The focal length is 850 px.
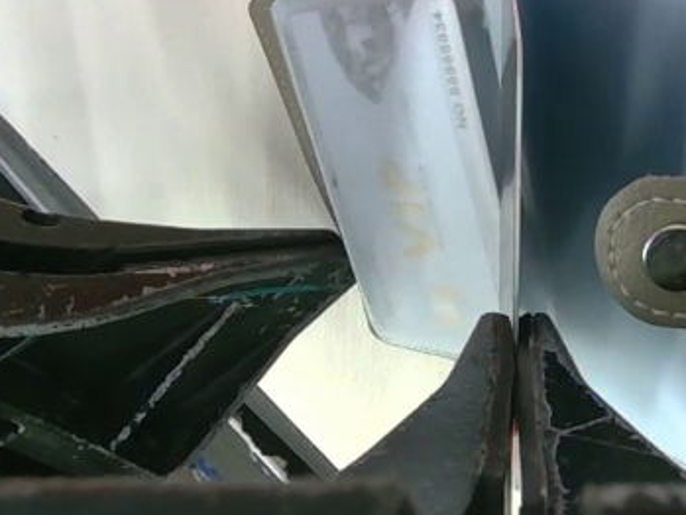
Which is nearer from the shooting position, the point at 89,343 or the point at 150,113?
the point at 89,343

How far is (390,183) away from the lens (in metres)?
0.209

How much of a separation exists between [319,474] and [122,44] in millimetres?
181

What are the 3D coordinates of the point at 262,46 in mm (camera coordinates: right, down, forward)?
(-22, -61, 252)

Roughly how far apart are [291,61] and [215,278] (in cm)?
5.9

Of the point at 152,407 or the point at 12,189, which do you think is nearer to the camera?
the point at 152,407

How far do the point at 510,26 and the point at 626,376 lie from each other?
7.4 cm

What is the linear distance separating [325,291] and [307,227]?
0.110 ft

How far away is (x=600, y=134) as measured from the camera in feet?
0.497

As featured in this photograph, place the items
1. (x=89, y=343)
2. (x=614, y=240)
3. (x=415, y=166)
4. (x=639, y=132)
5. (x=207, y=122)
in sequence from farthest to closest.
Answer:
(x=207, y=122)
(x=89, y=343)
(x=415, y=166)
(x=639, y=132)
(x=614, y=240)

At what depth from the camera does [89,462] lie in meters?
0.229

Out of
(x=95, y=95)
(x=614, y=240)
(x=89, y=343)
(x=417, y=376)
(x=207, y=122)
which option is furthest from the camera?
(x=95, y=95)

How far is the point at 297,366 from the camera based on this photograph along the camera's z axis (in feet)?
1.069

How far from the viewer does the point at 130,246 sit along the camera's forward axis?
0.234 metres

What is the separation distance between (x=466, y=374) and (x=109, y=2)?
0.856ft

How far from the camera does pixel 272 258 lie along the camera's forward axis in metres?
0.239

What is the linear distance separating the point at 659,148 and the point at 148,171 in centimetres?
25.9

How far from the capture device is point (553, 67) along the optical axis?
0.156 m

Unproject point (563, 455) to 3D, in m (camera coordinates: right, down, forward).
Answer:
(0.022, 0.020, 0.083)

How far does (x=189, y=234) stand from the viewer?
0.794 ft

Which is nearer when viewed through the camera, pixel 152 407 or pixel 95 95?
pixel 152 407

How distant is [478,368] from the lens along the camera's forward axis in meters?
0.113

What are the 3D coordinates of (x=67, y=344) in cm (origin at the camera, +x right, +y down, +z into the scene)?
(-6.4, 2.1, 22.1)
